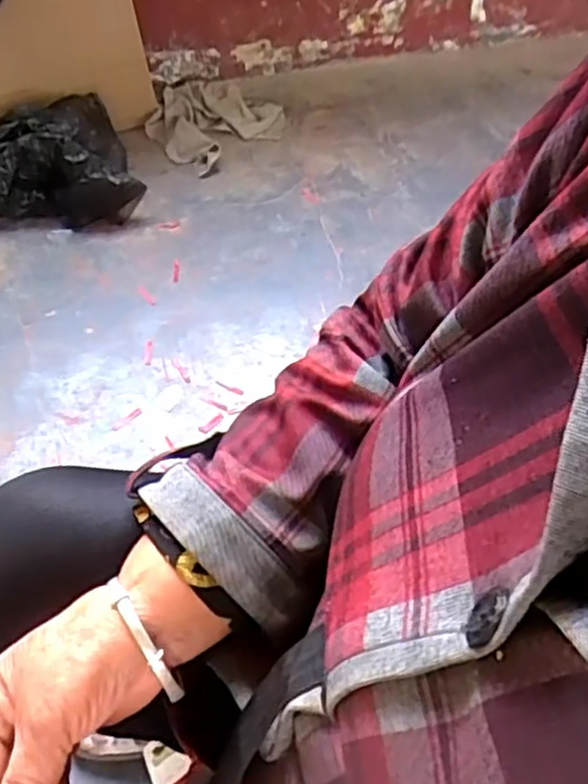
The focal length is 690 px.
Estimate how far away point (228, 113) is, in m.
1.575
